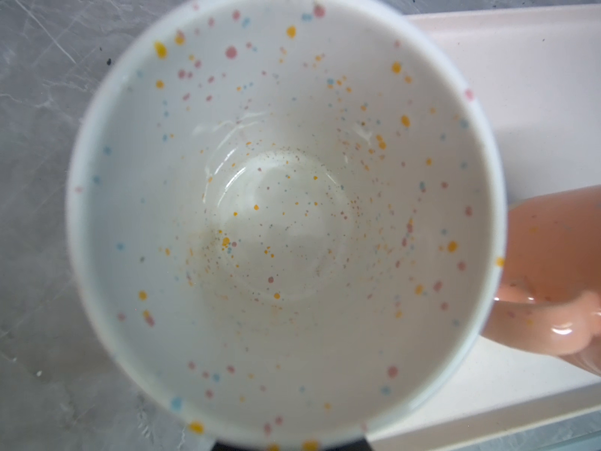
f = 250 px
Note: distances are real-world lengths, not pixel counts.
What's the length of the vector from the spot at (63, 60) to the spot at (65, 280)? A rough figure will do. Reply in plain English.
Around 0.13 meters.

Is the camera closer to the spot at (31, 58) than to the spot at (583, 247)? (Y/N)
N

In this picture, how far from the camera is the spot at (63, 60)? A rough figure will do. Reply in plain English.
Around 0.16 meters.

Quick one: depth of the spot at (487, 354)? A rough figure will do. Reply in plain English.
I'd say 0.18 meters.

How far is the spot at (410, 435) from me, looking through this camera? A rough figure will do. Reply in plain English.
Looks like 0.17 meters.

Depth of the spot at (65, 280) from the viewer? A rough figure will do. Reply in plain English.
Approximately 0.15 meters.

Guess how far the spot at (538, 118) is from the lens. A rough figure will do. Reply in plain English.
Its depth is about 0.20 meters.

